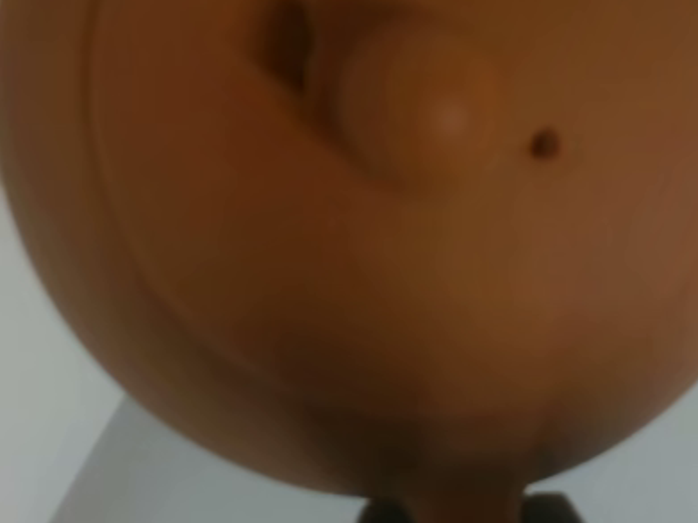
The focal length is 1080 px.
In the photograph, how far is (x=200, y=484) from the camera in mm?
442

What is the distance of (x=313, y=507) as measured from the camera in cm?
42.5

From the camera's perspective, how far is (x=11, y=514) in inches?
15.38

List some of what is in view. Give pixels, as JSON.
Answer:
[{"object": "round terracotta-brown clay teapot", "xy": [407, 159]}, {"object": "knobbed lid", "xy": [427, 106]}]

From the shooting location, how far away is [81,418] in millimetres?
395

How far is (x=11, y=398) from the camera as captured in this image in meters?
0.33

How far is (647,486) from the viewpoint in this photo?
0.39 meters

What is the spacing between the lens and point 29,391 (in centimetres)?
34.3
